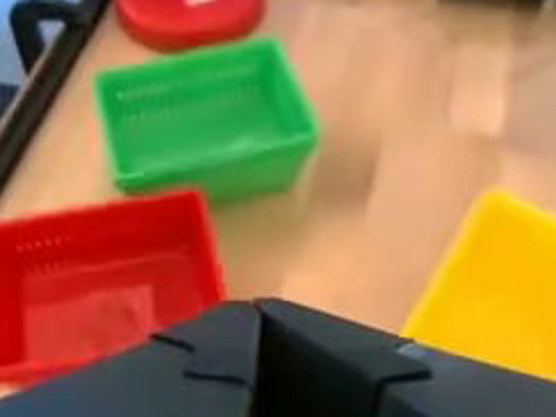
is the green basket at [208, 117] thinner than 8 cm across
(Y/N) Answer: N.
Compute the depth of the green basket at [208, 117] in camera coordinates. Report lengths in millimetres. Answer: 634 mm.
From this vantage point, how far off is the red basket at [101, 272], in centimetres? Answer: 55.4 cm.
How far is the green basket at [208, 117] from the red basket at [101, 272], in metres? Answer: 0.170 m.
